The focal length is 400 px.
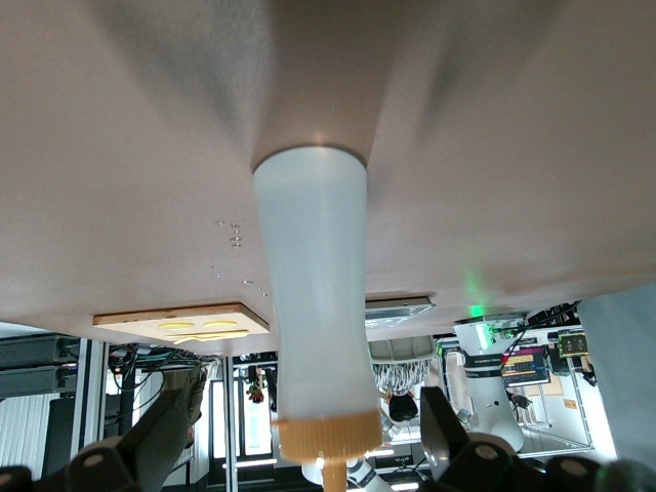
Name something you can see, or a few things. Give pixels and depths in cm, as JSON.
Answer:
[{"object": "sauce", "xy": [313, 306], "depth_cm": 20.0}, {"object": "opaque matt orange cap", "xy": [319, 438], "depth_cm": 18.2}]

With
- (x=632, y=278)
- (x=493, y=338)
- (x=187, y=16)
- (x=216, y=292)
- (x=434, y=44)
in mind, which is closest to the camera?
(x=187, y=16)

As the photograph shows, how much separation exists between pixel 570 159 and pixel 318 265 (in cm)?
18.8

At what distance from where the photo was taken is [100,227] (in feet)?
0.976

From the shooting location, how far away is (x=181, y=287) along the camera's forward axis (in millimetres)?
511

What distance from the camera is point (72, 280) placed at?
432 millimetres

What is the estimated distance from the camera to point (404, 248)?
42.9 centimetres

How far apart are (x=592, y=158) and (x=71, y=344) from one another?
97.5cm

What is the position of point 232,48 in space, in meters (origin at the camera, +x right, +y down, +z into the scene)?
(-0.037, -0.075, 0.148)

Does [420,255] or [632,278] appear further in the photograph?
[632,278]

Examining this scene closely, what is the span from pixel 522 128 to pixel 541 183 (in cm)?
9.5

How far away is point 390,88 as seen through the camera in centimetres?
17.7

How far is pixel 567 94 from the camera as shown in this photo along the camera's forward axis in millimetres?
193

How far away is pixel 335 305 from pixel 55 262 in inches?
12.20

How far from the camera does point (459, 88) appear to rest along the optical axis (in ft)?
0.596

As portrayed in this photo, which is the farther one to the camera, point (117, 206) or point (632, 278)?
point (632, 278)

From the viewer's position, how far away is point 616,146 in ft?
0.813

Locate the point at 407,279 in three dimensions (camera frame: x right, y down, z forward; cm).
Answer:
(11.5, 4.7, 59.4)
